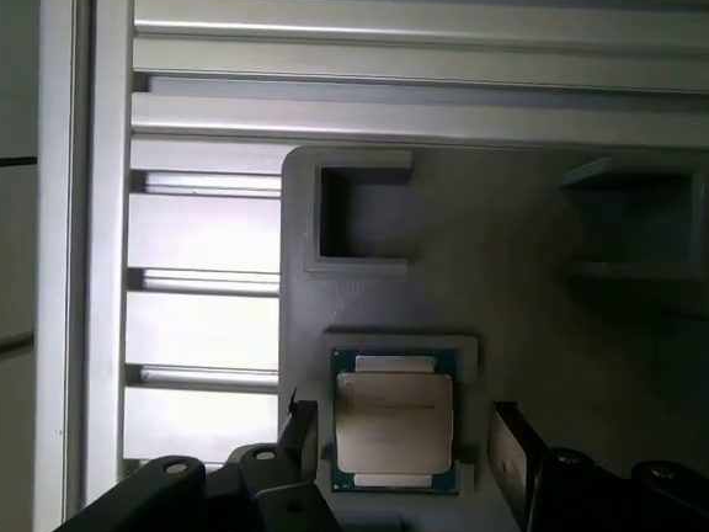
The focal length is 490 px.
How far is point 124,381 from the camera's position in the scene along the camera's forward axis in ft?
0.66

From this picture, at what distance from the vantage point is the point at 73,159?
0.649ft

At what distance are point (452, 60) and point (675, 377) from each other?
0.475 ft

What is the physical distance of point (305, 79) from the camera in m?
0.20

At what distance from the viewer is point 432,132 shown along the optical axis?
193mm

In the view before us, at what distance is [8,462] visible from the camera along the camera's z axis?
1.08 m

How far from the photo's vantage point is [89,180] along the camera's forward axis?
20.2cm

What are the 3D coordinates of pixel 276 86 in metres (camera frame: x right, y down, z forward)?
(-0.031, -0.072, 0.196)

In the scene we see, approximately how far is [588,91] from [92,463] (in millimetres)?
253

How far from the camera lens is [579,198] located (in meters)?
0.19

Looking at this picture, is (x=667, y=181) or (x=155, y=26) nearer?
(x=667, y=181)

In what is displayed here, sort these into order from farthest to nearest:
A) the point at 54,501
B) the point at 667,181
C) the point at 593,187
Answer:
the point at 54,501 → the point at 593,187 → the point at 667,181

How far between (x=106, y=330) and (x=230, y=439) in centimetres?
6.8

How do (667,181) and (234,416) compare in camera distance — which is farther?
(234,416)

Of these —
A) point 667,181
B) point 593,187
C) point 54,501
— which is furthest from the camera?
point 54,501

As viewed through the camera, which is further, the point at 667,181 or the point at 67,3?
the point at 67,3

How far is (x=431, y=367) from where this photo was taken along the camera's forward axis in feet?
0.58

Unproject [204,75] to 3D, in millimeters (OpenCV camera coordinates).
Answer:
(-60, -76, 196)

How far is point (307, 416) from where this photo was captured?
0.449 feet

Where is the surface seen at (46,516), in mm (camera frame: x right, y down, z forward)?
(-128, 104, 202)

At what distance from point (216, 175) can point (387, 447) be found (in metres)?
0.12

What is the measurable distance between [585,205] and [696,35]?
82 millimetres

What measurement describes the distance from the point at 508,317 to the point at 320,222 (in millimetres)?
86
